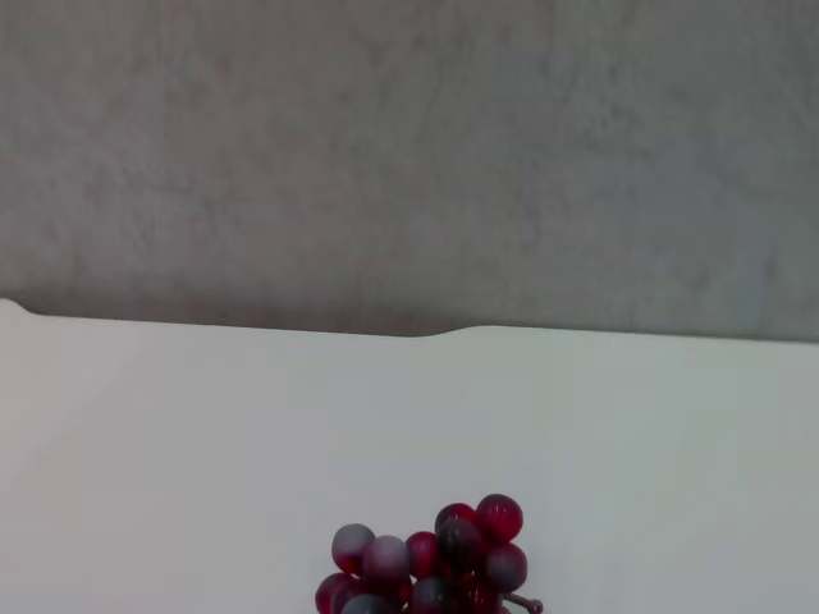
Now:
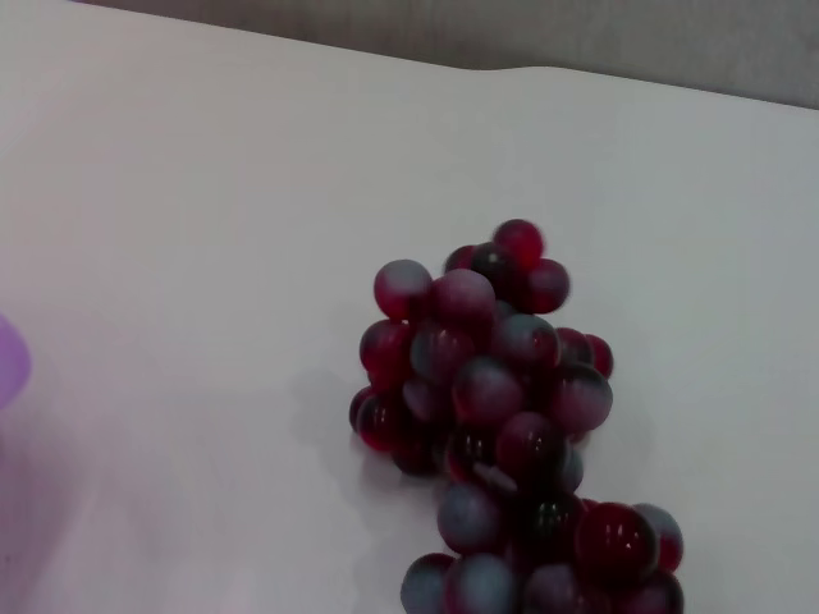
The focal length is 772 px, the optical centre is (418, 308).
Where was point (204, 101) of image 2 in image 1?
[188, 399]
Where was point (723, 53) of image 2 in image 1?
[622, 300]
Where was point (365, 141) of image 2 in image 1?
[329, 416]
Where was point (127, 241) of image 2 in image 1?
[124, 546]
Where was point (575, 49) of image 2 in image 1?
[501, 309]
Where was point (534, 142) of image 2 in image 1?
[474, 397]
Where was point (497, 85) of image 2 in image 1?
[439, 347]
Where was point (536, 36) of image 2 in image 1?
[467, 303]
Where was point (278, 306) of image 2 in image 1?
[258, 592]
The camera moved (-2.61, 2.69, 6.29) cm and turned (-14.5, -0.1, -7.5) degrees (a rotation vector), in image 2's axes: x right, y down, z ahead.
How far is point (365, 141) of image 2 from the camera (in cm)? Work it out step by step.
Match in image 1: (329, 416)
Lens distortion: small
Corrected for the turn = (329, 416) rotated by (14.5, 0.1, 7.5) degrees = (330, 208)
Shift in y = 208 - 141 = 67 px
Pixels from centre = 208 - 308 = -100 px
Depth = (focal length · move down - pixels from centre · move ahead) / shift = (772 · 2.69 - (-100) · 6.29) / 67 = (2076.68 - (-629)) / 67 = 2705.68 / 67 = 40.4 cm
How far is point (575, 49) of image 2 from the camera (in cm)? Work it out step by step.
Match in image 1: (501, 309)
Lens distortion: small
Corrected for the turn = (501, 309) rotated by (14.5, 0.1, 7.5) degrees = (517, 121)
Shift in y = 121 - 49 = 72 px
Pixels from centre = 121 - 308 = -187 px
Depth = (focal length · move down - pixels from centre · move ahead) / shift = (772 · 2.69 - (-187) · 6.29) / 72 = (2076.68 - (-1176.23)) / 72 = 3252.91 / 72 = 45.2 cm
